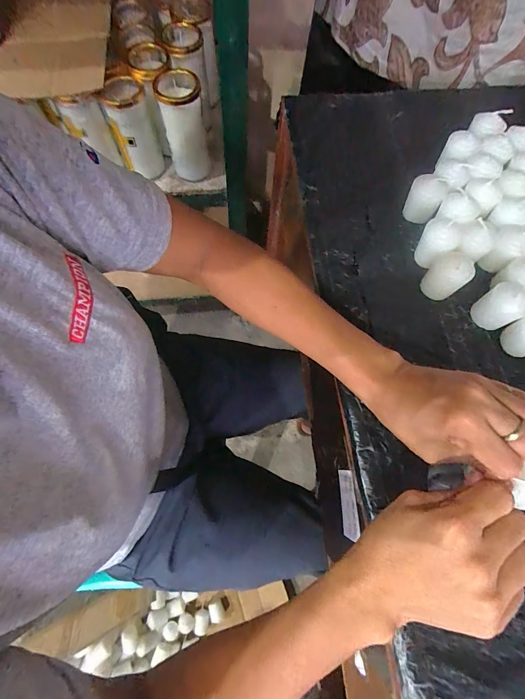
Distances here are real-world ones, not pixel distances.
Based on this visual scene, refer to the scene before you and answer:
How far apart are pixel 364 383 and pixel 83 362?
227 millimetres

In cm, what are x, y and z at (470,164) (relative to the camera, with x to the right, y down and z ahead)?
(23.3, -20.7, 36.2)

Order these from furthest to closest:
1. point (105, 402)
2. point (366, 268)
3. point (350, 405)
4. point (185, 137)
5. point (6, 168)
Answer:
point (185, 137) → point (366, 268) → point (350, 405) → point (105, 402) → point (6, 168)

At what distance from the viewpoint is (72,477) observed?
227 millimetres

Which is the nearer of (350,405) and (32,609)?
(32,609)

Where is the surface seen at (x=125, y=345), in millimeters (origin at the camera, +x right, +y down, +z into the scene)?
(-110, -3, 261)

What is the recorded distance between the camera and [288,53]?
0.86 metres

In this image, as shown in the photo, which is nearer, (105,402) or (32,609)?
(32,609)

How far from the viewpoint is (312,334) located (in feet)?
0.98

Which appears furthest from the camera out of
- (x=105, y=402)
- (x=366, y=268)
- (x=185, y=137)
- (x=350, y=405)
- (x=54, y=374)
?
(x=185, y=137)

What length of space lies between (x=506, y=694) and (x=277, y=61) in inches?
48.30

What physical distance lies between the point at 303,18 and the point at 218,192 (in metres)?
0.54

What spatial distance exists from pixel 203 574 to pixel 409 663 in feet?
0.90

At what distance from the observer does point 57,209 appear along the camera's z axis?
21.4cm

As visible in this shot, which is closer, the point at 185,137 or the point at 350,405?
the point at 350,405

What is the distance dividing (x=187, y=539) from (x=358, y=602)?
282 mm

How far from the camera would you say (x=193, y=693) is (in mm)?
238

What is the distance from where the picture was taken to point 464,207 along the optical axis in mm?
340

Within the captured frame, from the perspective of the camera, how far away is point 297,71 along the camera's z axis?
884mm

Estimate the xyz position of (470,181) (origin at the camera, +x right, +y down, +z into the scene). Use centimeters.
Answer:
(23.2, -18.7, 36.1)

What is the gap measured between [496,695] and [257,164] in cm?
133.6

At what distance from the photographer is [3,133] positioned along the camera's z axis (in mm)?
182

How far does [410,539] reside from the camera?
0.22 meters
